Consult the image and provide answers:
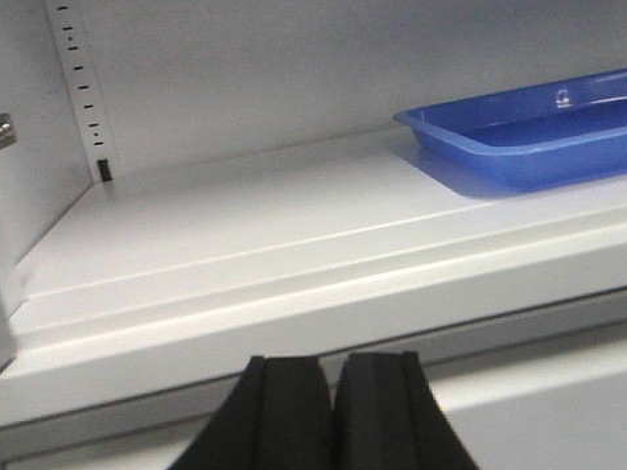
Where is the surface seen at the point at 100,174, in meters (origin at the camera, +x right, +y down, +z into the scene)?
(-0.229, -0.065, 0.712)

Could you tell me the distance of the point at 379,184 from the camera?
502mm

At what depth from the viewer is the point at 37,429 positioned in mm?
310

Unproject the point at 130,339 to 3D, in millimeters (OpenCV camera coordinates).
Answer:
(-89, 51, 319)

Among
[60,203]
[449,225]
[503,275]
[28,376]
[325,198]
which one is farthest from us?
[60,203]

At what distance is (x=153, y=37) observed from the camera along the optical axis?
68.7 centimetres

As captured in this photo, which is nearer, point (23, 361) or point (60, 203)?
point (23, 361)

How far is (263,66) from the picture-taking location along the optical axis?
2.332 ft

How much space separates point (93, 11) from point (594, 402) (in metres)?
0.589

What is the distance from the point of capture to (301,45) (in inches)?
27.99

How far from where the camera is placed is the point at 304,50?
71.3cm

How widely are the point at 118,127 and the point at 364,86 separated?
0.896 ft

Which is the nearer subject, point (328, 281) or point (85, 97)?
point (328, 281)

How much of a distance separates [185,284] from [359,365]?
26.9cm

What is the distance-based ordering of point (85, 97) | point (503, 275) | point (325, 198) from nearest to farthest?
1. point (503, 275)
2. point (325, 198)
3. point (85, 97)

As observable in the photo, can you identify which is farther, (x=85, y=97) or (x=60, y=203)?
(x=85, y=97)

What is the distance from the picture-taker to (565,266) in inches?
12.95

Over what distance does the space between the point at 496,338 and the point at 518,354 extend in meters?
0.020

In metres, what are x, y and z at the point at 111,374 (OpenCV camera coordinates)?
(-0.094, 0.065, 0.309)

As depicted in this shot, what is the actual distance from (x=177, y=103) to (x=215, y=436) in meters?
0.655

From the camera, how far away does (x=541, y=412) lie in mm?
335

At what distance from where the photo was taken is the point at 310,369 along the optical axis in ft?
0.359

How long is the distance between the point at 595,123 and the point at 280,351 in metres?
0.396
